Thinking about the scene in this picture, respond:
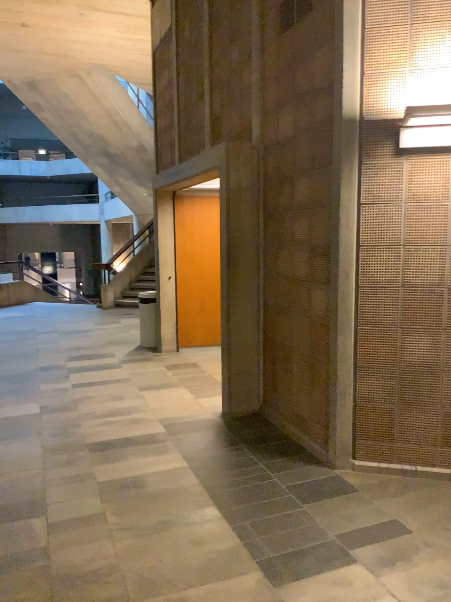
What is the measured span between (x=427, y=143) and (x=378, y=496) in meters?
2.07

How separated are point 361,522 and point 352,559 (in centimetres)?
33

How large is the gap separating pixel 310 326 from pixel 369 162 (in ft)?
3.81

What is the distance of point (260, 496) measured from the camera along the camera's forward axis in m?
2.93

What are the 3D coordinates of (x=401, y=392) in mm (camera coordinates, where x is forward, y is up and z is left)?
(3139, -618, -1114)

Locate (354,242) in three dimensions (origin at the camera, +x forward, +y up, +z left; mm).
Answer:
(3080, 322, -803)

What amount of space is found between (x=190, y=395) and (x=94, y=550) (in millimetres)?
2415

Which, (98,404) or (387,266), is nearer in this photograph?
(387,266)

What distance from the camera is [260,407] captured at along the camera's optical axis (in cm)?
425

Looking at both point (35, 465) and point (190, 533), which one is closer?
point (190, 533)

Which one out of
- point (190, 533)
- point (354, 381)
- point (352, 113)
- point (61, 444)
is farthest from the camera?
point (61, 444)

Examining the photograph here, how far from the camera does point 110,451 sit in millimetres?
3521

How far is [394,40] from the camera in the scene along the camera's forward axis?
2.90m

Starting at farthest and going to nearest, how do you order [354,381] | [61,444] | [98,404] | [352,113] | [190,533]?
[98,404] > [61,444] > [354,381] > [352,113] > [190,533]

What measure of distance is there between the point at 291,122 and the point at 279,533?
104 inches

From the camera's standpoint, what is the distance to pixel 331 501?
287 centimetres

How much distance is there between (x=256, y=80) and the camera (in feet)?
13.2

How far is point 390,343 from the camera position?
3119mm

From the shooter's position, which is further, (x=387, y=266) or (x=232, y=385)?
(x=232, y=385)

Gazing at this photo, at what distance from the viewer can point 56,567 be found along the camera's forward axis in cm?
232

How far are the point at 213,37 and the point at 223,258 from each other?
229cm

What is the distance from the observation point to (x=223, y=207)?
161 inches

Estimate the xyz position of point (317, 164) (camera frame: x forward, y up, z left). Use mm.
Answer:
(3283, 853, -609)
